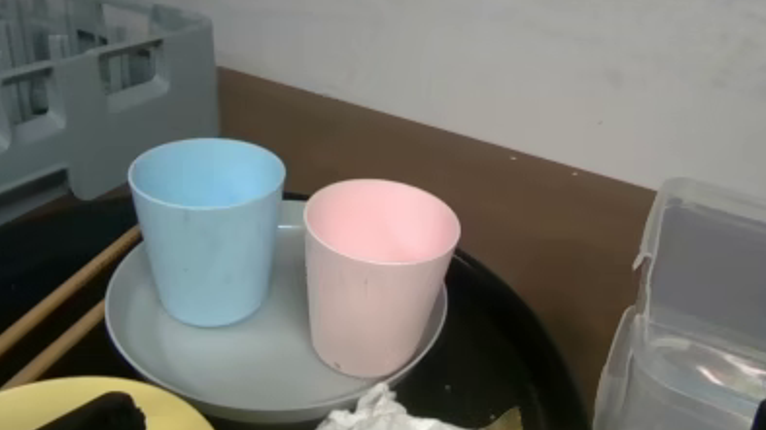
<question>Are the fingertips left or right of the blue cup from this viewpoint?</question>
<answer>right</answer>
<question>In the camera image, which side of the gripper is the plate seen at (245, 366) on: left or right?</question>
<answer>left</answer>
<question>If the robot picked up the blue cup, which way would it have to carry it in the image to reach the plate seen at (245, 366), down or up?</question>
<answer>down</answer>
